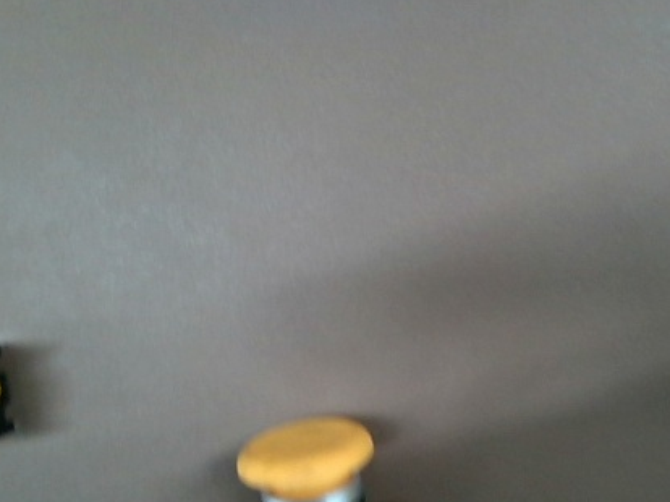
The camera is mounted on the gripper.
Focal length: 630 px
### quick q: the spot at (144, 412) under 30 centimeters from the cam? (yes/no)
yes

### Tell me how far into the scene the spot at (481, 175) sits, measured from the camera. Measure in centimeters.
18.8 centimeters

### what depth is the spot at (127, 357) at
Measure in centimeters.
19.9 centimeters

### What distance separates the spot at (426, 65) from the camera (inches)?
7.4 inches

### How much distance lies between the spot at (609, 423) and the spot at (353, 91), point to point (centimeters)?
12.8 centimeters

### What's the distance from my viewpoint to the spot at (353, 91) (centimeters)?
19.1 centimeters

